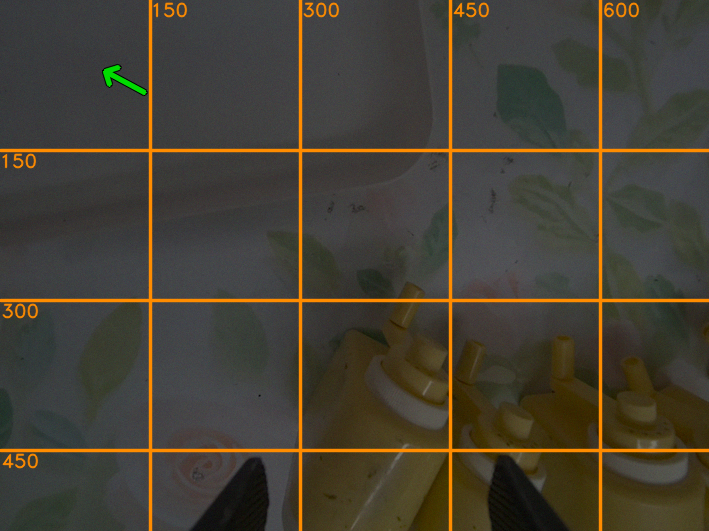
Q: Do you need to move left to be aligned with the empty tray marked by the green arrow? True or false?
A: True
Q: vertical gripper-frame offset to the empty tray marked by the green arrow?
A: Up by 7.8 cm
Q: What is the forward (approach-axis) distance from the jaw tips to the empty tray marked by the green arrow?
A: 14.7 cm
